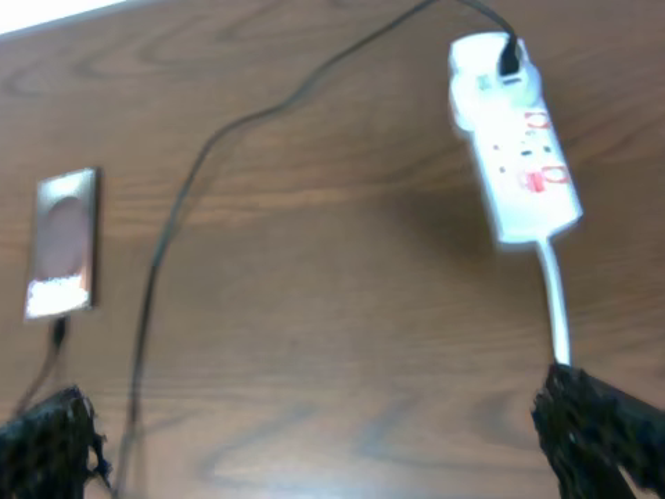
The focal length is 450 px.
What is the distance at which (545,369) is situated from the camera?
356 millimetres

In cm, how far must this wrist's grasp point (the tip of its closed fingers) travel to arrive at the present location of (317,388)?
29.3

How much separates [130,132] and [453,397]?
1.419ft

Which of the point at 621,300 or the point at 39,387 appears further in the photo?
the point at 39,387

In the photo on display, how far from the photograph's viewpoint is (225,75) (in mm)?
503

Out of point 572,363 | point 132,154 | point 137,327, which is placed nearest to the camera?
point 572,363

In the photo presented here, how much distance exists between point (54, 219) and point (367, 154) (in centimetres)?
34.3

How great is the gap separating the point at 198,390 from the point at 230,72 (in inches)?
13.54

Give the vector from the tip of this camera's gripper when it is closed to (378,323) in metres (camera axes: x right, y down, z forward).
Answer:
(0.046, 0.028, 0.292)

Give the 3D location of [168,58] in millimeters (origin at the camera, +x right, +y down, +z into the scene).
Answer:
(-198, -229, 525)

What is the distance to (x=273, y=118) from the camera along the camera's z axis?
0.47 meters

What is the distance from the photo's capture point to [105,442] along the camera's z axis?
15.27 inches

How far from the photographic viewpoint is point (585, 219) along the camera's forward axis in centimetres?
38.8

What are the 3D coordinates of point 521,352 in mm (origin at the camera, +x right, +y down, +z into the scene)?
(147, 81, 363)

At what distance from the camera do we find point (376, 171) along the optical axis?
1.424ft

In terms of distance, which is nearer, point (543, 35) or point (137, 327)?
point (137, 327)

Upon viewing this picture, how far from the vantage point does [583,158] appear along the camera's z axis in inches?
15.99

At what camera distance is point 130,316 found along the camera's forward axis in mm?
423

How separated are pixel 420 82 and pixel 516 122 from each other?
0.11m

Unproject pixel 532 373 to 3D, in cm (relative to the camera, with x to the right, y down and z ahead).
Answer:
(15.3, 9.5, 35.6)

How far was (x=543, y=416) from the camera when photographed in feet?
0.32

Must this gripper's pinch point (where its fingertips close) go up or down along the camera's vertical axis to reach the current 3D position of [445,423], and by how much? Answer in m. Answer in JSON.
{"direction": "down", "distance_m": 0.100}

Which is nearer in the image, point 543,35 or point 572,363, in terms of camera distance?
point 572,363

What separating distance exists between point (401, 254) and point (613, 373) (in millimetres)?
181

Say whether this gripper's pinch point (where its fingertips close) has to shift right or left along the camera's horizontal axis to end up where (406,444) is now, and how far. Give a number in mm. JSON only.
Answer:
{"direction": "right", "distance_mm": 64}

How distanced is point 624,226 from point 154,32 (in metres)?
0.55

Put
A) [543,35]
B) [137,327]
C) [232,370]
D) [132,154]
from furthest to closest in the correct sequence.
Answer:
1. [132,154]
2. [543,35]
3. [137,327]
4. [232,370]
